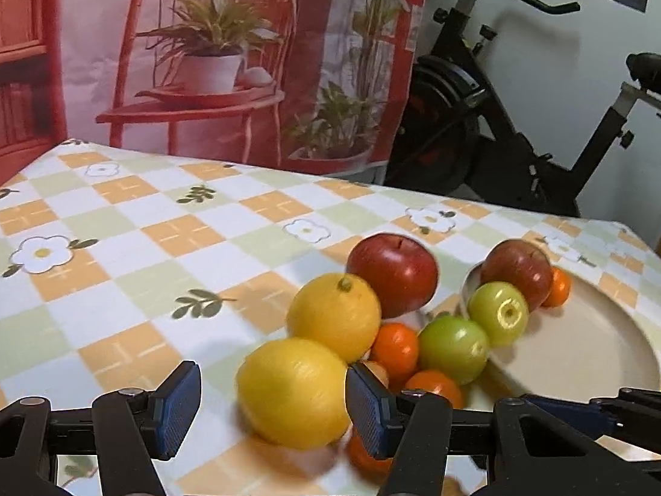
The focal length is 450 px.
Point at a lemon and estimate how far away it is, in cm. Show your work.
Location: (291, 381)
Opposite edges: (289, 338), (295, 448)
Apparent size = sqrt((295 - 289)^2 + (448 - 338)^2) = 110 px
Physical size ≈ 5.5 cm
Depth = focal length * physical size / apparent size = 450 * 5.5 / 110 = 22.5 cm
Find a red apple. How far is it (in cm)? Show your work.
Location: (395, 264)
Opposite edges: (369, 237), (423, 305)
Apparent size = sqrt((423 - 369)^2 + (305 - 237)^2) = 87 px
Physical size ≈ 6.1 cm
Depth = focal length * physical size / apparent size = 450 * 6.1 / 87 = 31.6 cm
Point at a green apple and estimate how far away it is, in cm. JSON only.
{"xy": [499, 308], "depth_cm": 28.3}
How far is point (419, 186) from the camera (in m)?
1.479
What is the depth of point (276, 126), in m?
1.048
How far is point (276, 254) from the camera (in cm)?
38.2
